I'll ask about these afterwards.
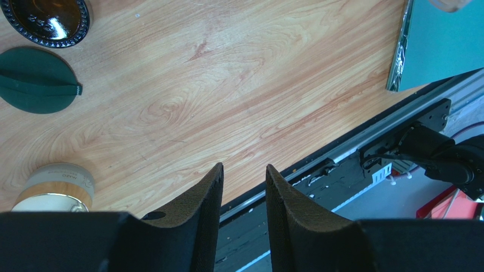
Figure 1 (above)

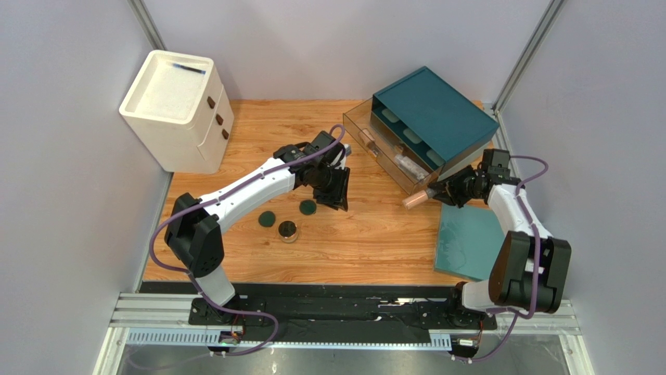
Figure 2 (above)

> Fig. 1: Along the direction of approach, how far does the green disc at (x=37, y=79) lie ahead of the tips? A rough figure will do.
8 cm forward.
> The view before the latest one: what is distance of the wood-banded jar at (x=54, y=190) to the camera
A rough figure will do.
Estimated at 20 cm.
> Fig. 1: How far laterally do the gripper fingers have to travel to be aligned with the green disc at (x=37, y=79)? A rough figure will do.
16 cm left to line up with the green disc at (x=37, y=79).
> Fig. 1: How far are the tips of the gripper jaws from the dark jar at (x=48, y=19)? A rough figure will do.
The dark jar at (x=48, y=19) is 16 cm away.
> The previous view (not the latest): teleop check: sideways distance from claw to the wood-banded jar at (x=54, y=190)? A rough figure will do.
Close to 16 cm left.
